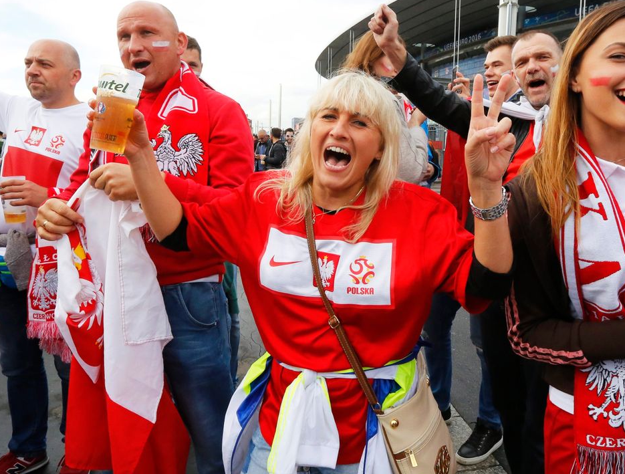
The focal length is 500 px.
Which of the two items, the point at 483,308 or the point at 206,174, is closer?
the point at 483,308

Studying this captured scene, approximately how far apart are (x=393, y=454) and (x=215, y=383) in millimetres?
941

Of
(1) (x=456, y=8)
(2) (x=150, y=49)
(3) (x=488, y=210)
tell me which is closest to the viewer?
(3) (x=488, y=210)

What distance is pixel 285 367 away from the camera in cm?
161

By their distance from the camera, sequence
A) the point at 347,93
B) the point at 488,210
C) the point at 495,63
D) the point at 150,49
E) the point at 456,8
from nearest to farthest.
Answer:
the point at 488,210, the point at 347,93, the point at 150,49, the point at 495,63, the point at 456,8

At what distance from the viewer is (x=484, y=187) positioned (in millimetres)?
1239

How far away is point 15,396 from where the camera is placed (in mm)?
2805

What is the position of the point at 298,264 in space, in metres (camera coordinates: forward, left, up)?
(1.54, 0.04, -0.08)

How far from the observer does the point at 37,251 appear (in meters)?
2.22

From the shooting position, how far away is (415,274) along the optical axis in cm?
145

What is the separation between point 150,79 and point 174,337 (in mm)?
1062

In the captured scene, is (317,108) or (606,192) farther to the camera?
(317,108)

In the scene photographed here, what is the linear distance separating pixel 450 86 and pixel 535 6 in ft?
69.9

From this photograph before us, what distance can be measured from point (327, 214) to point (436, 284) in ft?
1.35

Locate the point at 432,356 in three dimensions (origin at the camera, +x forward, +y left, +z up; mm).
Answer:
(3054, -737, -728)

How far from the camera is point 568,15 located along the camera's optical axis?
796 inches

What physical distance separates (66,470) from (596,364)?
2.63 metres

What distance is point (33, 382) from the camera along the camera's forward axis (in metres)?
2.82

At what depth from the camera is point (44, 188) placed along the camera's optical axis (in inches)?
91.8

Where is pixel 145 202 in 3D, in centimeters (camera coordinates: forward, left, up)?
(172, 56, 12)

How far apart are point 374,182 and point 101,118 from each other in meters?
0.88

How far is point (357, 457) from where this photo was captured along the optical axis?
1526 millimetres

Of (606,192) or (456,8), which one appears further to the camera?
(456,8)
